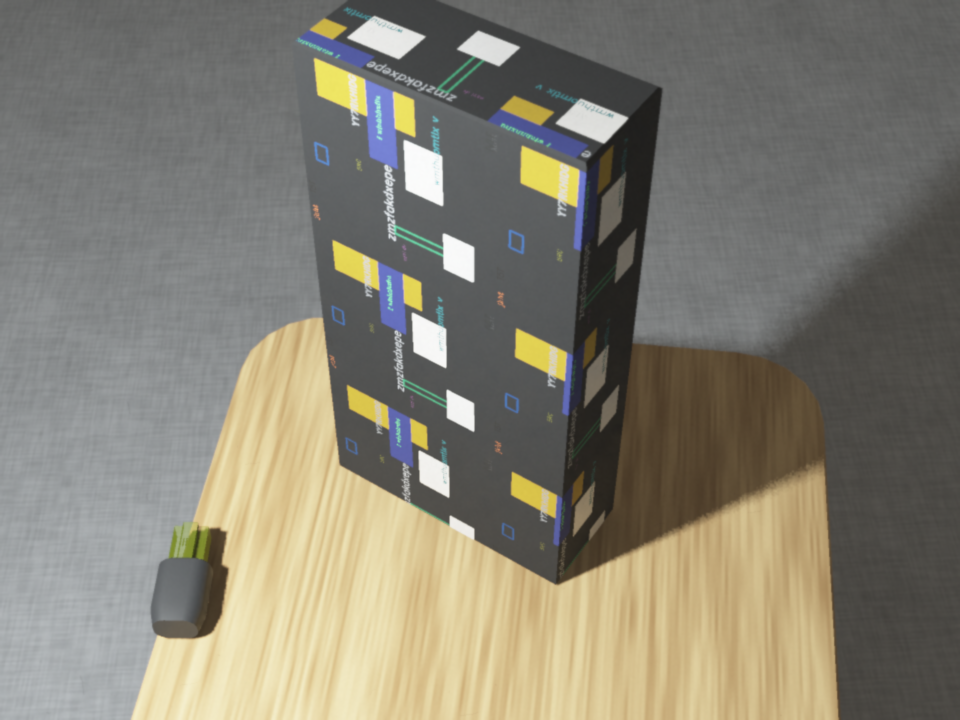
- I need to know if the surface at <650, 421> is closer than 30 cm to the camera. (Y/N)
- N.
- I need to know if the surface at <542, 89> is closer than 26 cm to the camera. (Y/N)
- N.
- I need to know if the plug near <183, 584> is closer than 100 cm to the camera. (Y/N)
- Y.
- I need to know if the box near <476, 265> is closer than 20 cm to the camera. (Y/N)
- N.
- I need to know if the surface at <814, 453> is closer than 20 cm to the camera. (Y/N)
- N.
